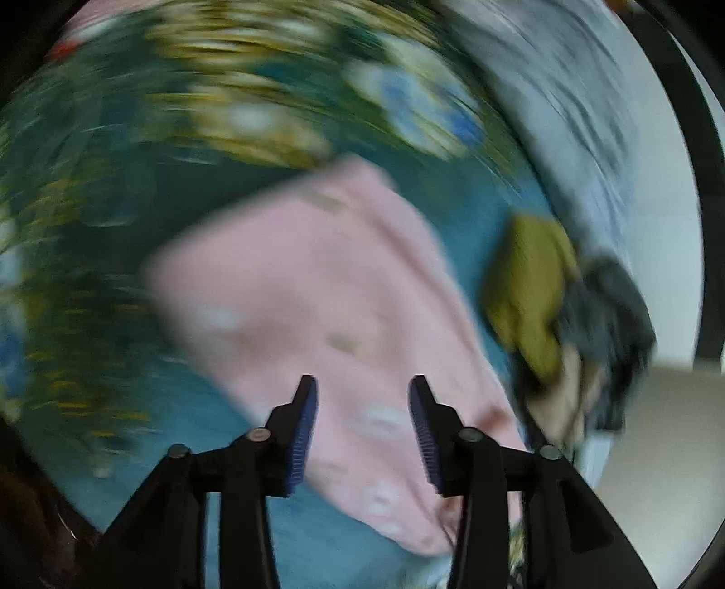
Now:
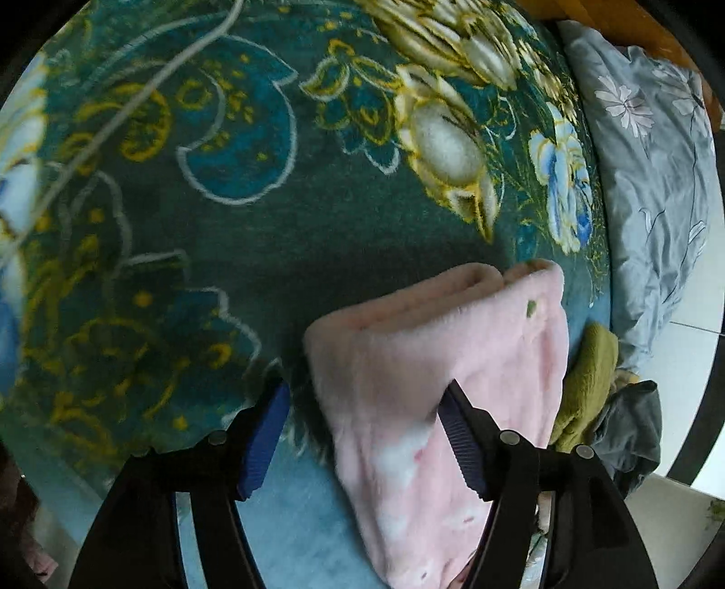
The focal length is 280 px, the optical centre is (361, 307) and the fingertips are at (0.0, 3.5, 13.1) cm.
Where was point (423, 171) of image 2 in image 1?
[229, 146]
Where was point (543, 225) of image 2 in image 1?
[398, 143]
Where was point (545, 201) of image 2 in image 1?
[394, 121]
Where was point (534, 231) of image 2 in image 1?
[384, 150]
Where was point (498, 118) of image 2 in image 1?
[315, 75]
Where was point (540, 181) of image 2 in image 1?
[380, 105]
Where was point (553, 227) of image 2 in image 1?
[415, 141]
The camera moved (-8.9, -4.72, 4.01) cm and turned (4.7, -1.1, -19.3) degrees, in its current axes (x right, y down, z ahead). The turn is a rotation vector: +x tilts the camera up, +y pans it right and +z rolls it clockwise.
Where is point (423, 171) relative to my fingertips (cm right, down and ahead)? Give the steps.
Same point in image 1: (229, 146)
Lens distortion: too large to triangulate
Estimated depth ≈ 14.9 cm
Right of the camera ≈ 3.7 cm
Down from the camera ≈ -8.1 cm
From the fingertips = (right, down, depth) - fingertips = (3.7, -8.1, 14.9) - (0.0, 3.5, 13.1) = (3.7, -11.6, 1.8) cm
Would the fingertips close on that exact spot? no
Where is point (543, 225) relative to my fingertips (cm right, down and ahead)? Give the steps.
Same point in image 1: (398, 143)
Lens distortion: too large to triangulate
Estimated depth ≈ 22.8 cm
Right of the camera ≈ 18.2 cm
Down from the camera ≈ -8.2 cm
From the fingertips = (right, down, depth) - fingertips = (18.2, -8.2, 22.8) - (0.0, 3.5, 13.1) = (18.2, -11.7, 9.7) cm
Would the fingertips close on that exact spot? no
